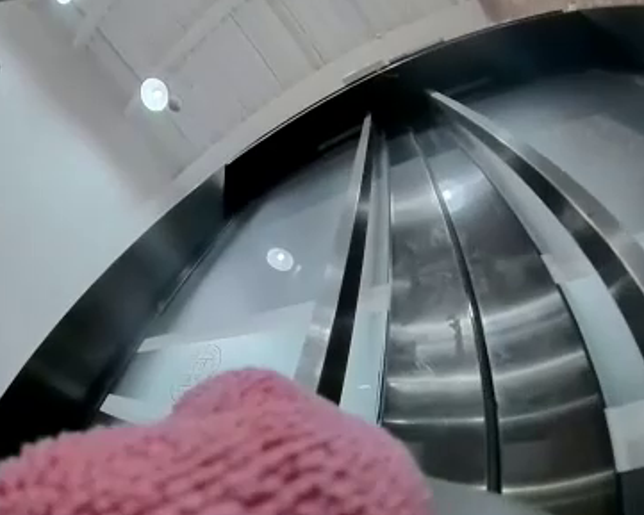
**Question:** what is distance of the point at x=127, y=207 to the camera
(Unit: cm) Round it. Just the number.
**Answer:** 372

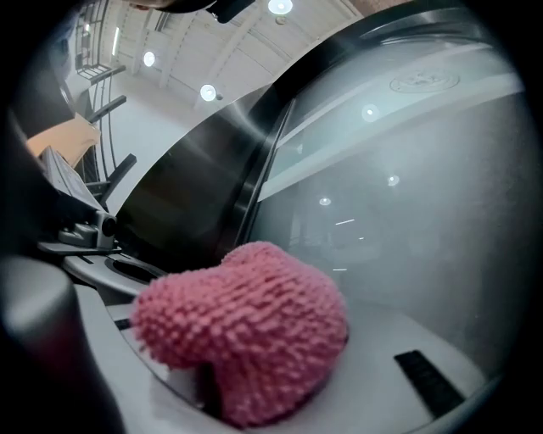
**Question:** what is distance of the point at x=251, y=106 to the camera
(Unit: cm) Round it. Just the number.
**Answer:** 48

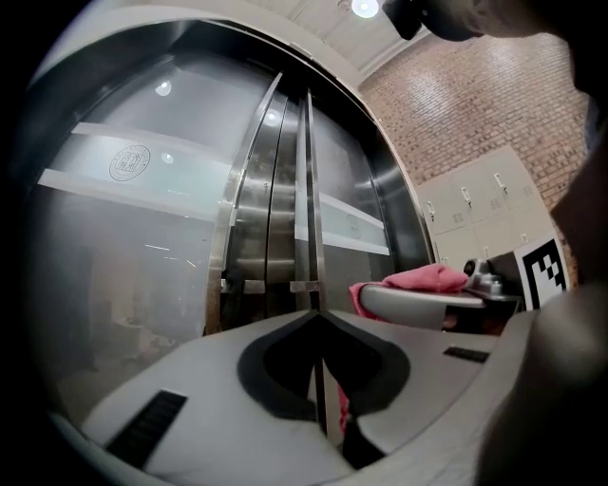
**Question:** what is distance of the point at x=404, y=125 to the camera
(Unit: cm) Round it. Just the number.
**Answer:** 139

